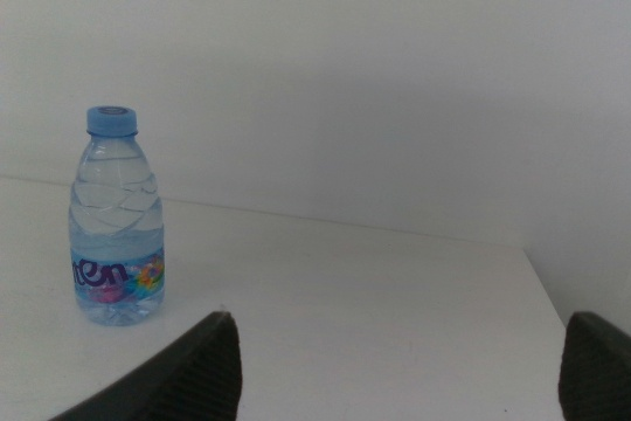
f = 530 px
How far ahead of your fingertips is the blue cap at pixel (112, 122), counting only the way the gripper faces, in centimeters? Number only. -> 26.2
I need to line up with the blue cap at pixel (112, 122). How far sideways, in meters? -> left: 0.187
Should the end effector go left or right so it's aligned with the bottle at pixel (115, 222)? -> left
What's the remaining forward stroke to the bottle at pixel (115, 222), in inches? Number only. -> 9.9
